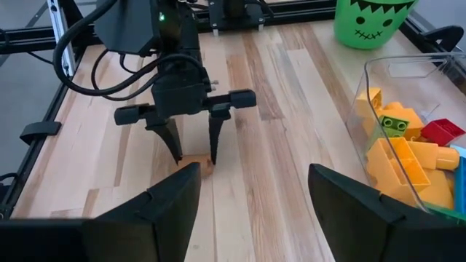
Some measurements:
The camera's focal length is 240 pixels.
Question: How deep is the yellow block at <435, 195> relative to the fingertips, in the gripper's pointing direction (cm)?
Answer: 13.2

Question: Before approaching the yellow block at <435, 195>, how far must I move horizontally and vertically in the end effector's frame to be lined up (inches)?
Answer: right by 8.8 / down by 4.2

